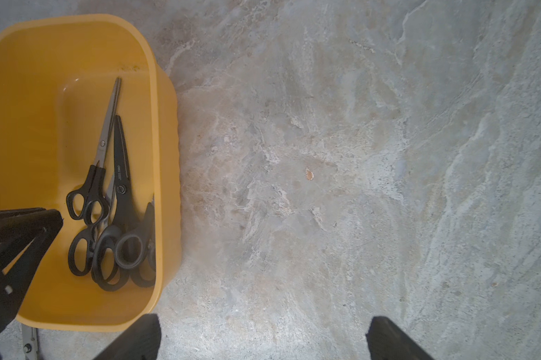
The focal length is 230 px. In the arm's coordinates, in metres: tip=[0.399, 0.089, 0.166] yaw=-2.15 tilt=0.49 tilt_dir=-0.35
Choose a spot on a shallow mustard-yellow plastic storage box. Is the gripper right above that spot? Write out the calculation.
Shallow mustard-yellow plastic storage box: pixel (52, 65)
Going straight down, the gripper lands at: (281, 246)
Gap right in the picture ≈ -0.225 m
Gap up in the picture ≈ 0.169 m
Picture right, in the arm's axes = (cos(yaw), sin(yaw)) = (cos(-2.15), sin(-2.15)) = (-0.547, -0.837)
Picture up, in the arm's axes = (-sin(yaw), cos(yaw)) = (0.837, -0.547)
Move = gap right × picture right + gap up × picture up = -0.225 × (-0.547, -0.837) + 0.169 × (0.837, -0.547) = (0.265, 0.096) m
Goal = tip + move = (0.399, 0.089) + (0.265, 0.096) = (0.664, 0.185) m
Length of the move = √(0.265² + 0.096²) = 0.282 m
Lined up (within 0.02 m)? 0.282 ≥ 0.02, so no
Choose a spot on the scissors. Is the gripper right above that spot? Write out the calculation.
Scissors: pixel (87, 234)
Going straight down, the gripper lands at: (281, 246)
Gap right in the picture ≈ -0.219 m
Gap up in the picture ≈ 0.008 m
Picture right, in the arm's axes = (cos(yaw), sin(yaw)) = (cos(-2.15), sin(-2.15)) = (-0.547, -0.837)
Picture up, in the arm's axes = (-sin(yaw), cos(yaw)) = (0.837, -0.547)
Move = gap right × picture right + gap up × picture up = -0.219 × (-0.547, -0.837) + 0.008 × (0.837, -0.547) = (0.126, 0.179) m
Goal = tip + move = (0.399, 0.089) + (0.126, 0.179) = (0.525, 0.268) m
Length of the move = √(0.126² + 0.179²) = 0.219 m
Lined up (within 0.02 m)? 0.219 ≥ 0.02, so no
